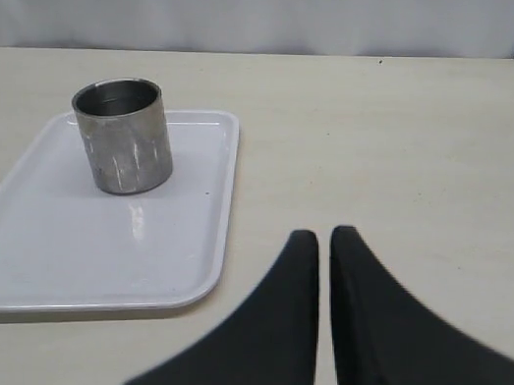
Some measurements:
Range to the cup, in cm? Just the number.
39.7

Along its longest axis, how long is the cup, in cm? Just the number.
10.4

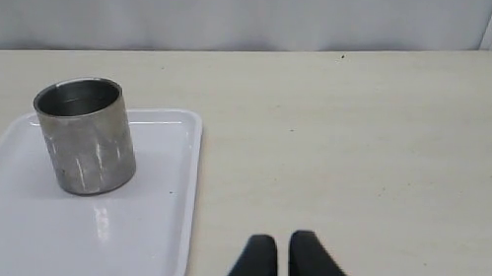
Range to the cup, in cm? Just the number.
39.6

